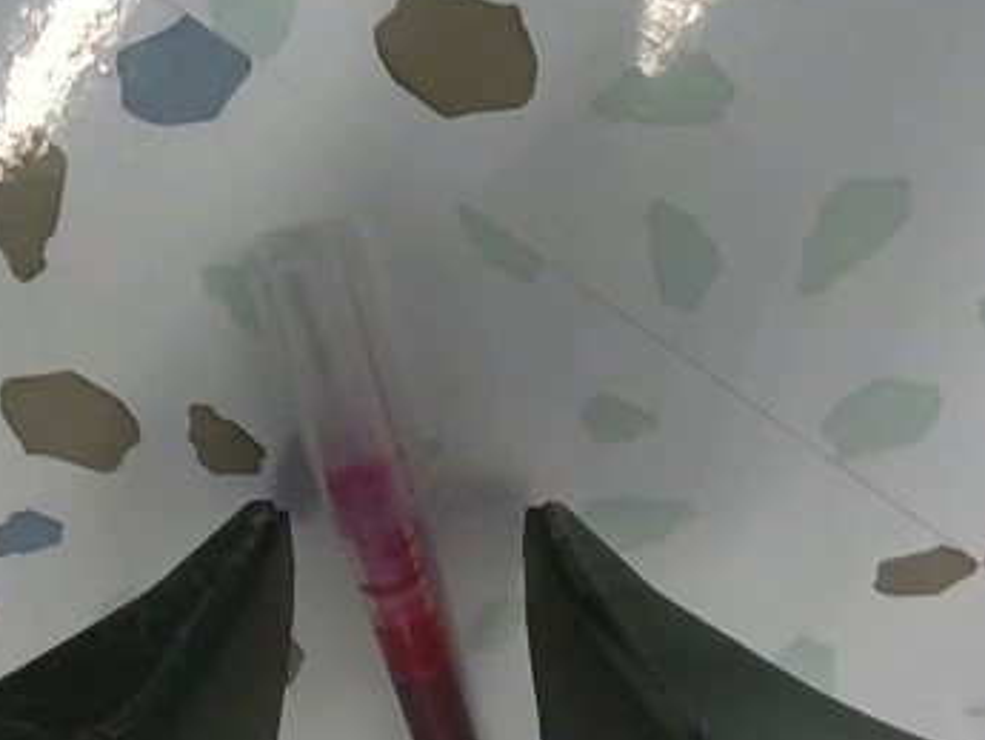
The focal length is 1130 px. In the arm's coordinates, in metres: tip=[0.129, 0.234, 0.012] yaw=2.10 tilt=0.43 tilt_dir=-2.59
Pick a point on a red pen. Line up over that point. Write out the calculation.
Red pen: at (341, 375)
Going straight down, the gripper lands at: (403, 526)
Error right in the image ≈ -0.008 m
Error up in the image ≈ 0.018 m
Image right, in the arm's axes = (cos(yaw), sin(yaw)) = (cos(2.10), sin(2.10)) = (-0.505, 0.863)
Image up, in the arm's axes = (-sin(yaw), cos(yaw)) = (-0.863, -0.505)
Move = error right · image right + error up · image up = -0.008 · (-0.505, 0.863) + 0.018 · (-0.863, -0.505) = (-0.011, -0.016) m
Goal = tip + move = (0.129, 0.234) + (-0.011, -0.016) = (0.118, 0.218) m
Distance to move = √((-0.011)² + (-0.016)²) = 0.019 m
Lined up before moving (within 0.02 m)? 0.019 < 0.02, so yes
